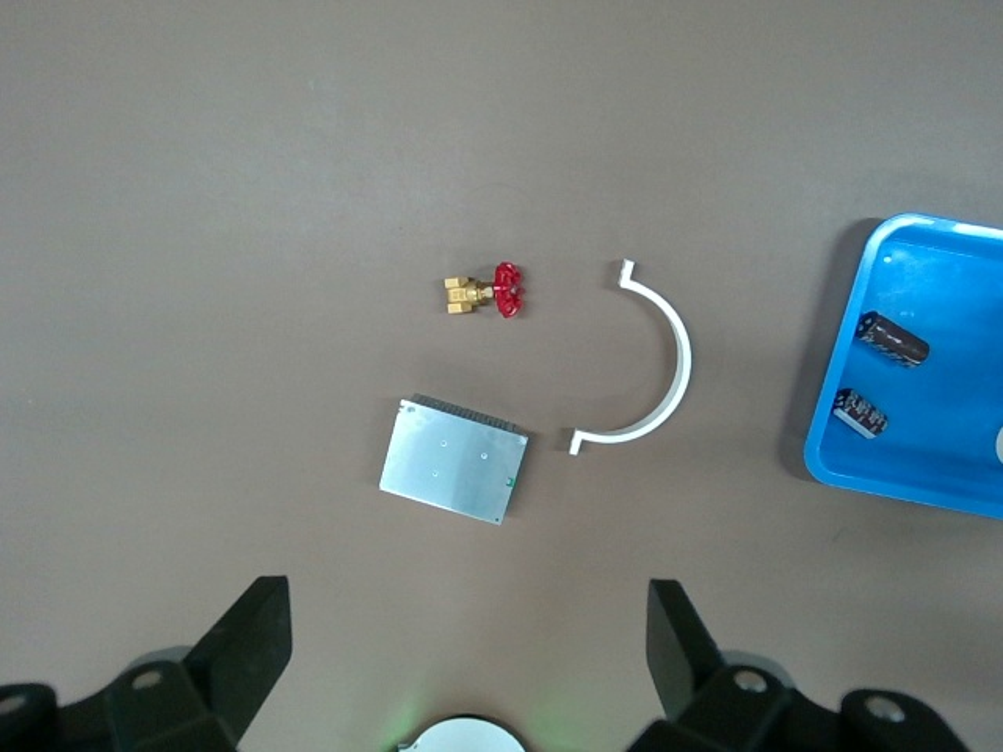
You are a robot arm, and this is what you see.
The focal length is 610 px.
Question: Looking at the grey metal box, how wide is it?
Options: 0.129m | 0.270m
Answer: 0.129m

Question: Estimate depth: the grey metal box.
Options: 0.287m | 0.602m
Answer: 0.602m

